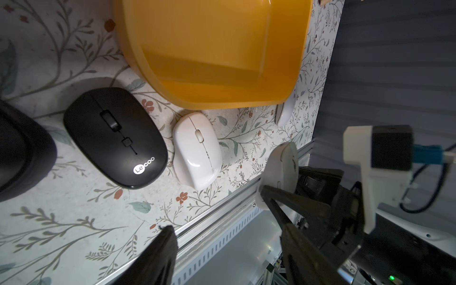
Prompt: What are the coordinates, in mm, of the flower sticker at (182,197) in a camera-centered frame with axes x right, y down, z forward?
Response: (-65, 76, 235)

